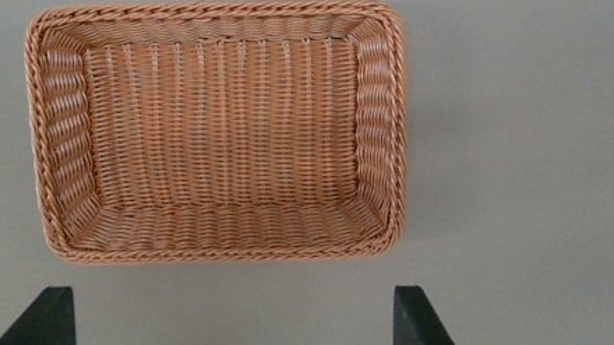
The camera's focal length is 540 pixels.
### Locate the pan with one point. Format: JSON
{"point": null}

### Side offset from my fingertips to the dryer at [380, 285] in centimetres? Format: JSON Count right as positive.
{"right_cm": null}

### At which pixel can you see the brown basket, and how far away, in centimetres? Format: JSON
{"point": [216, 9], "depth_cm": 47.9}

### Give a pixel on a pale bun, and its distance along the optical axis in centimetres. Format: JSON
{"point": null, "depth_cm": null}

